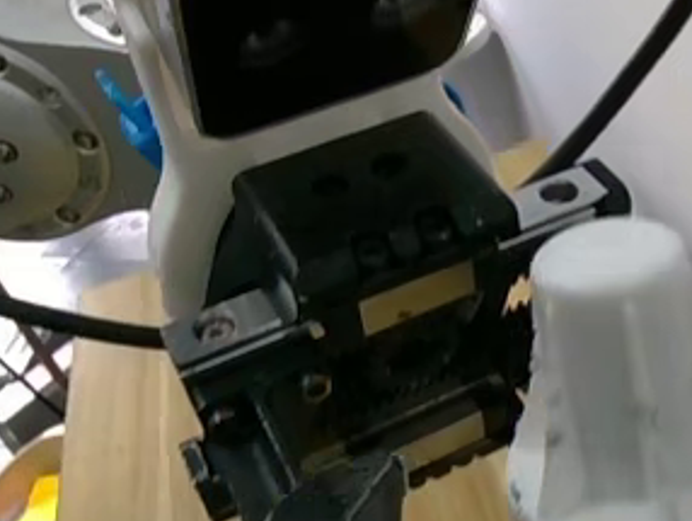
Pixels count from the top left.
| distance the spot at (143, 485) to the spot at (318, 468) (mm) | 314 |
| farther from viewpoint the spot at (405, 168) vs the spot at (64, 54) | spot at (64, 54) |
| depth to the spot at (187, 352) (mm) | 140 |
